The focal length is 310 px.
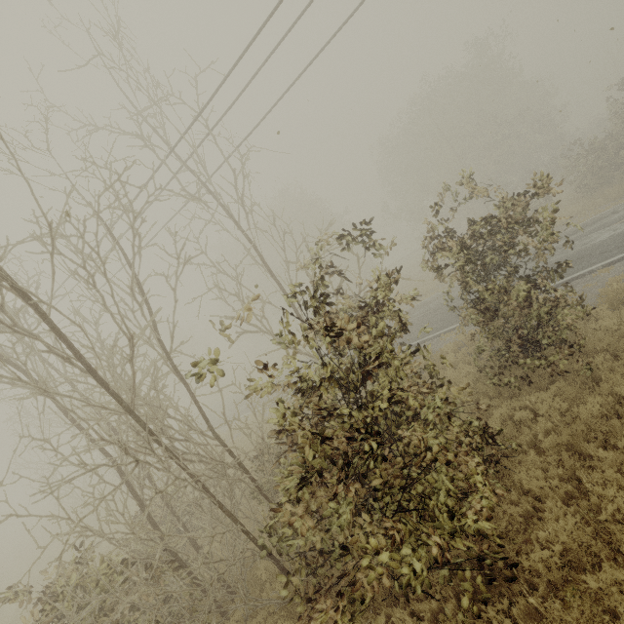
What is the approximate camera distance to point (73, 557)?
20.0ft

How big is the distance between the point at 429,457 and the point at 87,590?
8.02m

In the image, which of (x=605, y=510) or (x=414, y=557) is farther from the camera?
(x=605, y=510)

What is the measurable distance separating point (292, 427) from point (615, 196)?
23952 millimetres

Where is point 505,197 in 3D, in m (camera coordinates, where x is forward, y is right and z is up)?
(7.10, 4.40, 2.61)

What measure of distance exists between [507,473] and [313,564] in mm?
3937

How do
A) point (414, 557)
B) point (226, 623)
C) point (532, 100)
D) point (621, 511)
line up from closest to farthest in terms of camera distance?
point (414, 557) → point (621, 511) → point (226, 623) → point (532, 100)

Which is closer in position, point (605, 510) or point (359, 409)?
point (359, 409)

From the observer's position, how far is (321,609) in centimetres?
509

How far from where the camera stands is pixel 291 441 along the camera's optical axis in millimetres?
4910

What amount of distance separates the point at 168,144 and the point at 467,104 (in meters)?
31.0

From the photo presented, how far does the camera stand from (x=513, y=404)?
7.60 m

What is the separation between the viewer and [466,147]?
29562mm

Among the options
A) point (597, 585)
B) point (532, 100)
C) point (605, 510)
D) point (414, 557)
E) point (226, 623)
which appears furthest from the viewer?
point (532, 100)

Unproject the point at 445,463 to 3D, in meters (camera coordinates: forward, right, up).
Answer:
(3.41, 1.46, -1.66)

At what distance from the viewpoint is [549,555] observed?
438cm

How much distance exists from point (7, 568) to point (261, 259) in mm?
31028

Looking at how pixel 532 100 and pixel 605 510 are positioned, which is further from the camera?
pixel 532 100

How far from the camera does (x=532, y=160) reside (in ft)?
104

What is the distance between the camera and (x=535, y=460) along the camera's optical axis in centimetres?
611

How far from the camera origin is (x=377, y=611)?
5.21 metres
